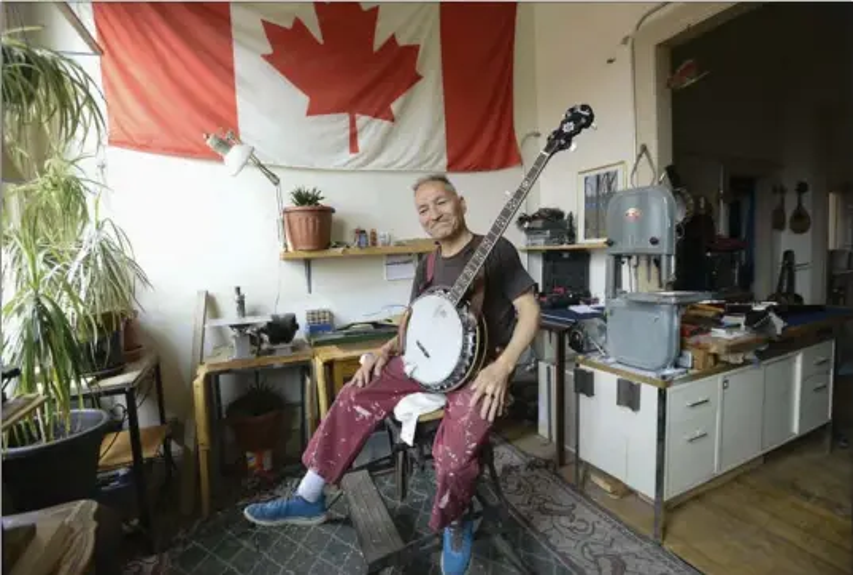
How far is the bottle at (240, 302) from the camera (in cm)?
235.2
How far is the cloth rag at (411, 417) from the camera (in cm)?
149.1
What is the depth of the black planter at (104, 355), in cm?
180.6
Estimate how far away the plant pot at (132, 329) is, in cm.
212.7
